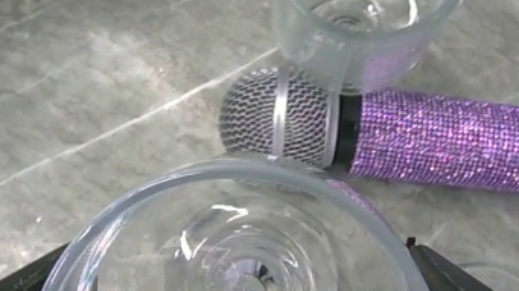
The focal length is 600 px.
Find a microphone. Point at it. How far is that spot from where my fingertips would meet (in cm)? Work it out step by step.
Where the fingertips would meet: pixel (246, 258), depth ≈ 14.9 cm
Microphone: pixel (387, 134), depth ≈ 25.5 cm
Forward = object depth - fingertip depth = 25.5 - 14.9 = 10.6 cm
Right of the fingertips ≈ 5.6 cm
Down from the fingertips ≈ -3.9 cm
Total distance = √(forward² + right² + down²) = √(10.6² + 5.6² + (-3.9)²) = 12.6 cm
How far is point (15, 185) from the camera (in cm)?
30.0
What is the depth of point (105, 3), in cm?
31.0
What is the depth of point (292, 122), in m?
0.25
